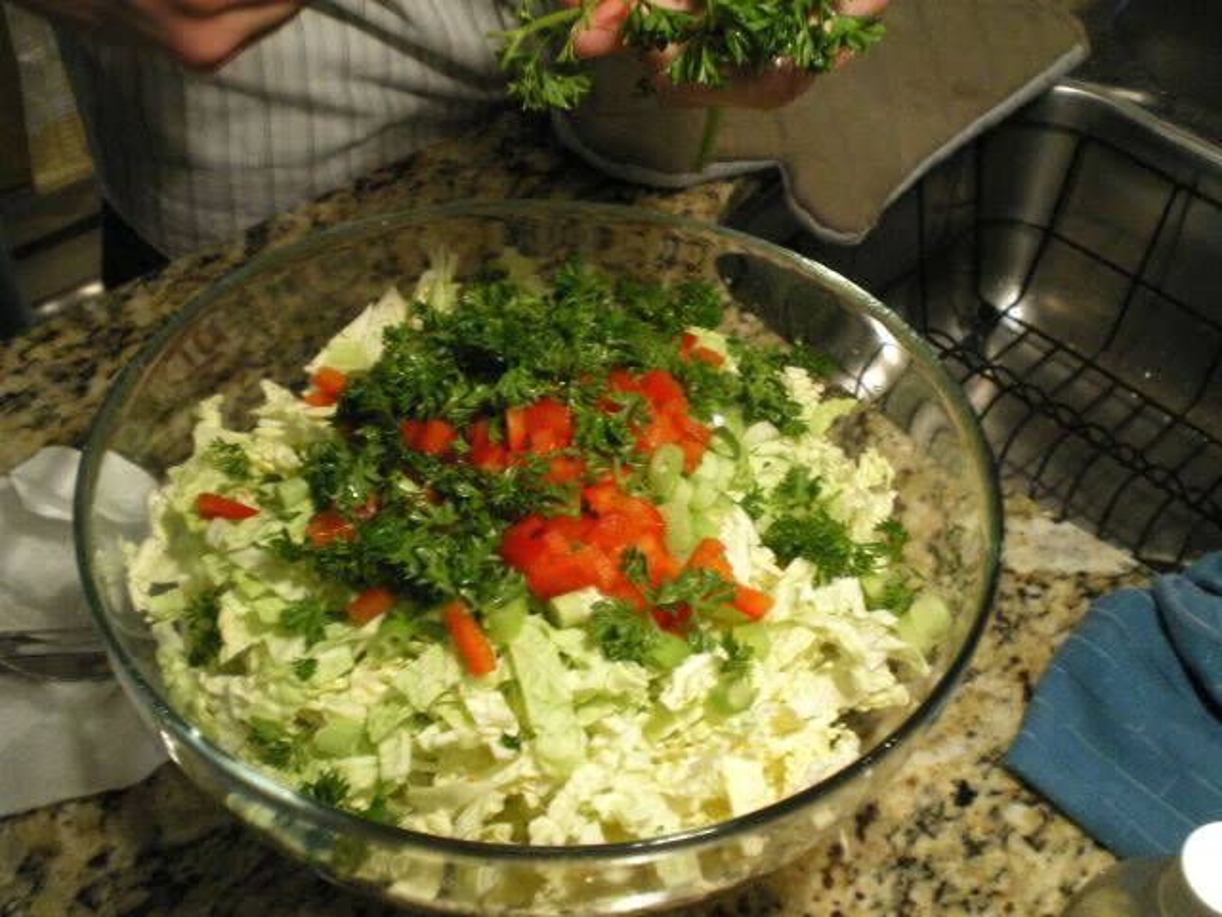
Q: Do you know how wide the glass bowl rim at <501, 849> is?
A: roughly 10.6 inches
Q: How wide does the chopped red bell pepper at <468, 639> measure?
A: roughly 0.4 inches
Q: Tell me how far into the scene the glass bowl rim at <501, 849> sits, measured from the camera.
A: roughly 20.2 inches
